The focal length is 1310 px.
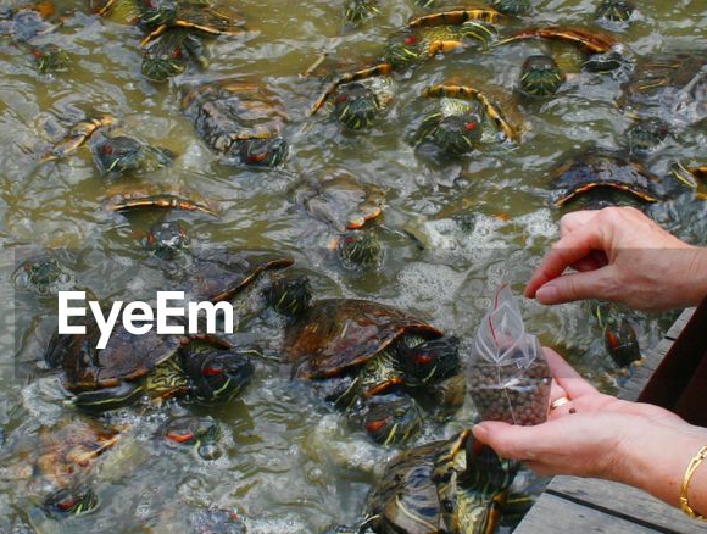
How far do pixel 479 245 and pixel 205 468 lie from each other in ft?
4.46

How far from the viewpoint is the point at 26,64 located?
5545 millimetres

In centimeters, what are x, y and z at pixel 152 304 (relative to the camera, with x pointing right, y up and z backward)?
(-67, -12, -438)

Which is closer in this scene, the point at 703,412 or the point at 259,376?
the point at 703,412

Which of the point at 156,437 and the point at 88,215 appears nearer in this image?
the point at 156,437

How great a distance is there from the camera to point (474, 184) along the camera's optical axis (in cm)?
498

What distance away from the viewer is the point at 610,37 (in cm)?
566

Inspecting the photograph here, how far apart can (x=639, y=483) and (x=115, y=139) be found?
3.16 meters

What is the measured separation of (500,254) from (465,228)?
17 cm

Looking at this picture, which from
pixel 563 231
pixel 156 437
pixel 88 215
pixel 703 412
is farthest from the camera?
pixel 88 215

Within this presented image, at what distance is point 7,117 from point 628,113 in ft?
8.07

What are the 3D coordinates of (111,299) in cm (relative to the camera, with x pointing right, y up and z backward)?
(-83, -11, -447)

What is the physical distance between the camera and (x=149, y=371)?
4148mm

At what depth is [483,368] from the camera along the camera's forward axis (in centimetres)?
271

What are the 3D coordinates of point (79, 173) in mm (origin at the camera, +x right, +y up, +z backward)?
(-1057, 361, -5029)

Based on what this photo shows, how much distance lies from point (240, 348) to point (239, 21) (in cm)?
193

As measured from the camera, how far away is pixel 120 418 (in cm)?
410

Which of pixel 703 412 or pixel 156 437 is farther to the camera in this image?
pixel 156 437

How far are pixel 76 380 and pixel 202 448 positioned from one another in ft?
1.61

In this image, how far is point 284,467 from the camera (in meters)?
3.97

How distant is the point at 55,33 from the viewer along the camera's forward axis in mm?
5703

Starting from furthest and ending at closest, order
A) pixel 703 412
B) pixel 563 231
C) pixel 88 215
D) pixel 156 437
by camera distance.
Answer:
pixel 88 215 → pixel 156 437 → pixel 563 231 → pixel 703 412

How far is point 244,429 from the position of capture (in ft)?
13.4
